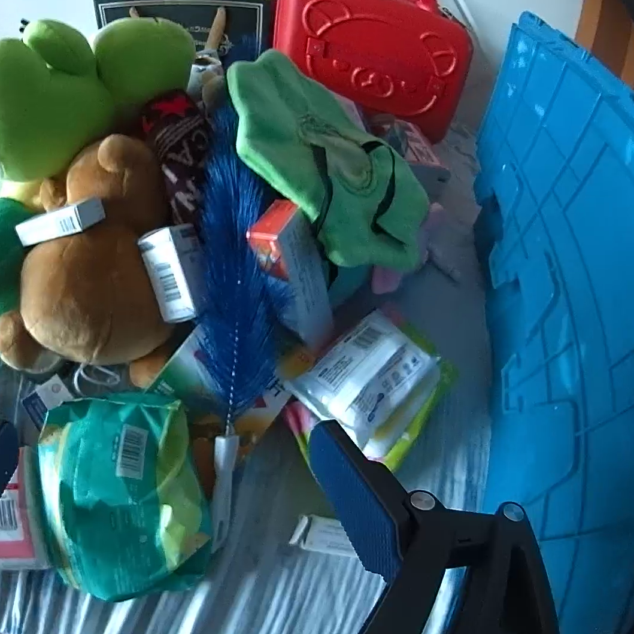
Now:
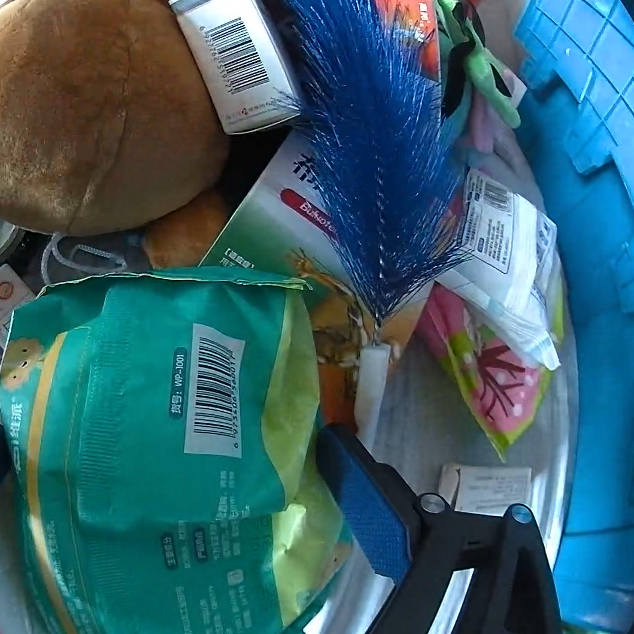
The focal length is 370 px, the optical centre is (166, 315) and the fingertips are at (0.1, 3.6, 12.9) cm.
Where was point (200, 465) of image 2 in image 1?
[122, 481]
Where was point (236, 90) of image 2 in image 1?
[168, 300]
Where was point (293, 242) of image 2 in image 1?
[198, 377]
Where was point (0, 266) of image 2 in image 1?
[54, 375]
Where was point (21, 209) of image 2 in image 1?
[65, 357]
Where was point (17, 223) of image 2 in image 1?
[62, 357]
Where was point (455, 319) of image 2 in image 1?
[304, 421]
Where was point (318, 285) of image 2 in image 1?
[207, 401]
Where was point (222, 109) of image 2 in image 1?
[162, 309]
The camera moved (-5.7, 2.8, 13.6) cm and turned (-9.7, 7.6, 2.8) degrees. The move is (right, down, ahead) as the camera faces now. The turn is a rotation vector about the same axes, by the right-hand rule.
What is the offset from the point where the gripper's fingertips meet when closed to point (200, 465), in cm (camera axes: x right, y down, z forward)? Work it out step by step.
Same point in image 1: (122, 481)
Lens distortion: large, but it mostly cancels out here
With the camera's turn undone = (122, 481) rotated by (9.7, -7.6, -2.8) degrees = (82, 416)
Shift in x = 82 − 200 = -118 px
Pixels from centre = 82 − 166 = -84 px
Depth = (focal length × move right − pixels from centre × move ahead) ÷ shift = (370 × (-5.7) − (-84) × 13.6) ÷ (-118) = (-2109 − (-1142.4)) ÷ (-118) = -966.6 ÷ (-118) = 8.2 cm
Right of the camera ≈ 0.8 cm
Down from the camera ≈ 3.6 cm
From the fingertips = (right, down, depth) − fingertips = (0.8, 3.6, 8.2) − (0.1, 3.6, 12.9) = (0.7, 0.0, -4.7) cm
Between the fingers? maybe
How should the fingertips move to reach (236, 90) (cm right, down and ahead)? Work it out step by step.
Same point in image 1: (168, 300)
Lens distortion: too large to triangulate
Depth by eye ≈ 11.1 cm
Right of the camera ≈ 2.5 cm
Down from the camera ≈ -7.9 cm
From the fingertips = (right, down, depth) − fingertips = (2.5, -7.9, 11.1) − (0.1, 3.6, 12.9) = (2.4, -11.5, -1.8) cm
Between the fingers? no
